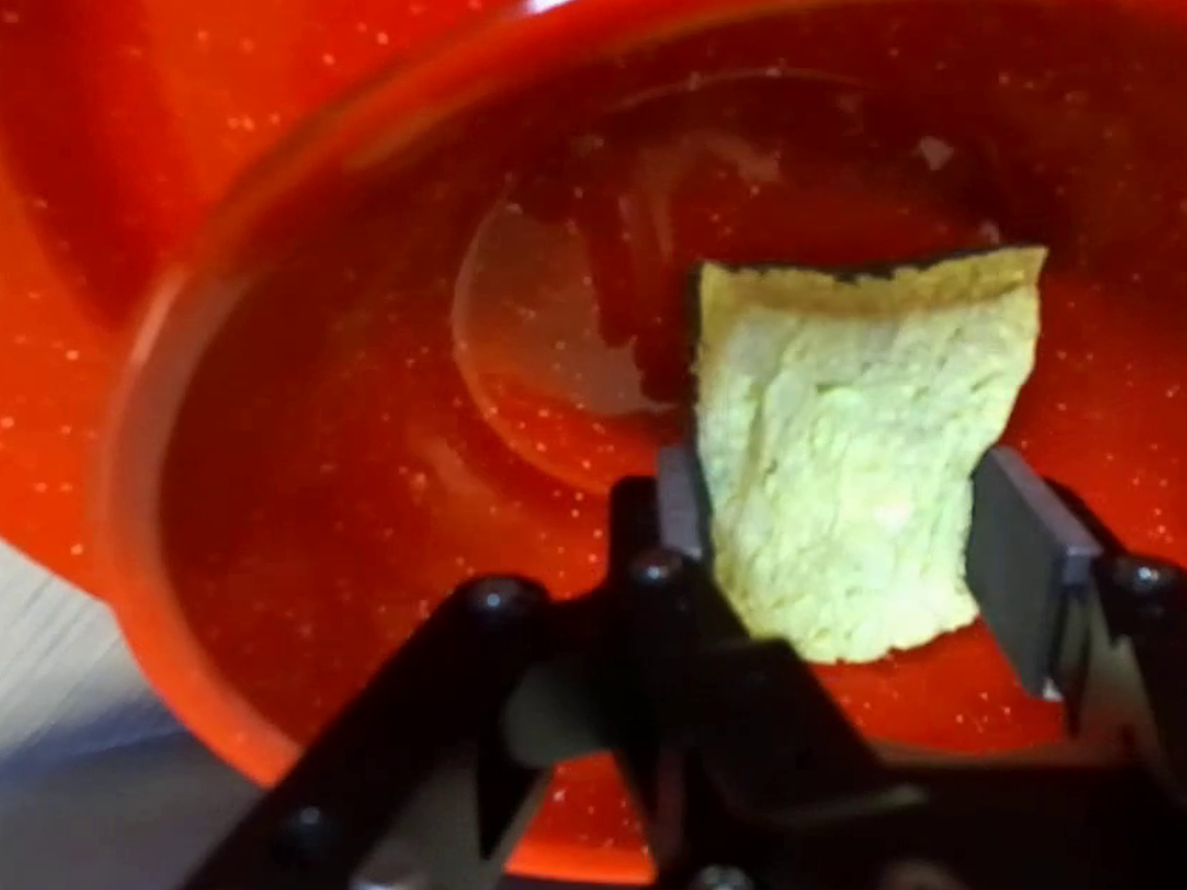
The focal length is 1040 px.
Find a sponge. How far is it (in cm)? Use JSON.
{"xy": [859, 370], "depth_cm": 15.7}
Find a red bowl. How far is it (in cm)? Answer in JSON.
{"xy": [841, 89], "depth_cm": 15.1}
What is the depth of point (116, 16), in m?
0.124
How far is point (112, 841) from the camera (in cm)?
19.0
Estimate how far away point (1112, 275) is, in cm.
16.3
